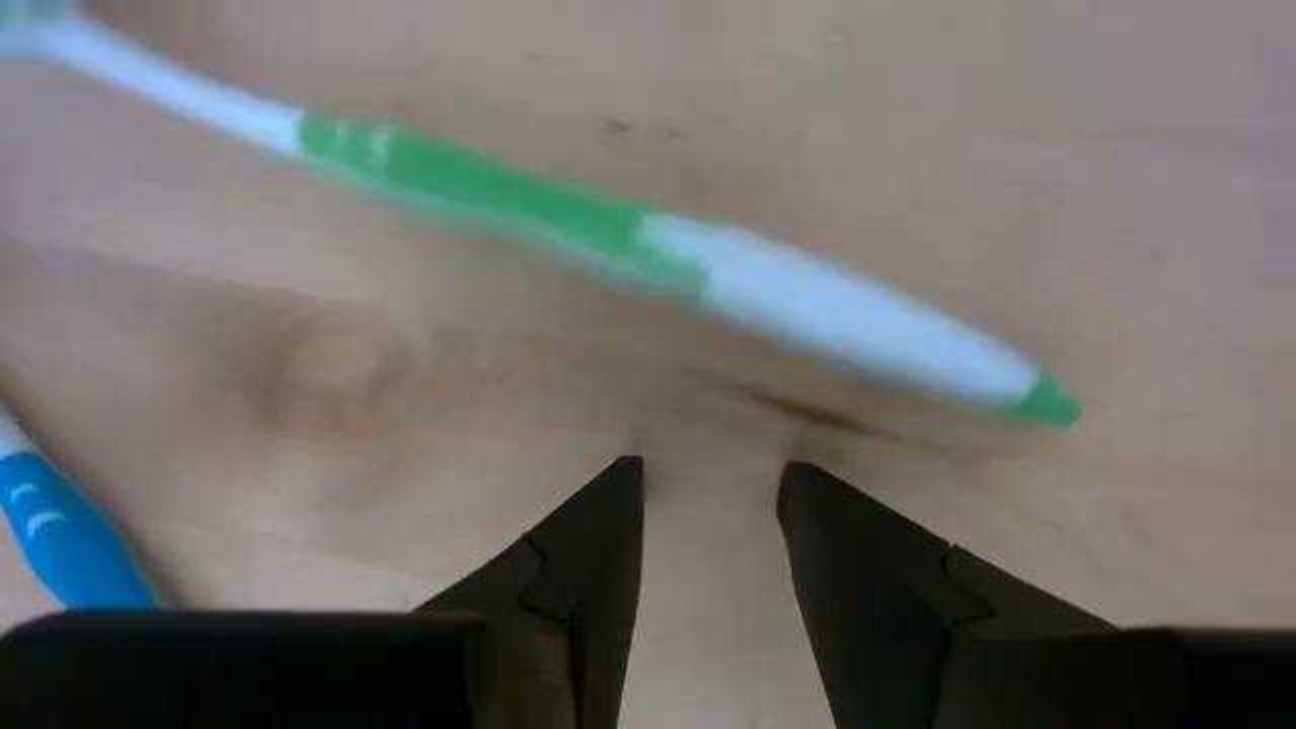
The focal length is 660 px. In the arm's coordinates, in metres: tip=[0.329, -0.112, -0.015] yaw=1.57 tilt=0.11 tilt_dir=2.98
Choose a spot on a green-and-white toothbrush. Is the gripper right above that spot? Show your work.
Green-and-white toothbrush: at (744, 276)
Spot straight below the gripper: (714, 485)
Offset right in the image ≈ 0.003 m
Offset up in the image ≈ 0.035 m
Image right, in the arm's axes = (cos(yaw), sin(yaw)) = (cos(1.57), sin(1.57)) = (0.001, 1.000)
Image up, in the arm's axes = (-sin(yaw), cos(yaw)) = (-1.000, 0.001)
Move = offset right × image right + offset up × image up = 0.003 × (0.001, 1.000) + 0.035 × (-1.000, 0.001) = (-0.035, 0.003) m
New position = tip + move = (0.329, -0.112) + (-0.035, 0.003) = (0.294, -0.109) m
Distance to move = √((-0.035)² + 0.003²) = 0.035 m
Lined up (within 0.02 m)? 0.035 ≥ 0.02, so no
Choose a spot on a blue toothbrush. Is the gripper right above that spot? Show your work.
Blue toothbrush: at (73, 547)
Spot straight below the gripper: (714, 485)
Offset right in the image ≈ -0.101 m
Offset up in the image ≈ -0.007 m
Image right, in the arm's axes = (cos(yaw), sin(yaw)) = (cos(1.57), sin(1.57)) = (0.001, 1.000)
Image up, in the arm's axes = (-sin(yaw), cos(yaw)) = (-1.000, 0.001)
Move = offset right × image right + offset up × image up = -0.101 × (0.001, 1.000) + (-0.007) × (-1.000, 0.001) = (0.007, -0.101) m
New position = tip + move = (0.329, -0.112) + (0.007, -0.101) = (0.336, -0.213) m
Distance to move = √(0.007² + (-0.101)²) = 0.101 m
Lined up (within 0.02 m)? 0.101 ≥ 0.02, so no
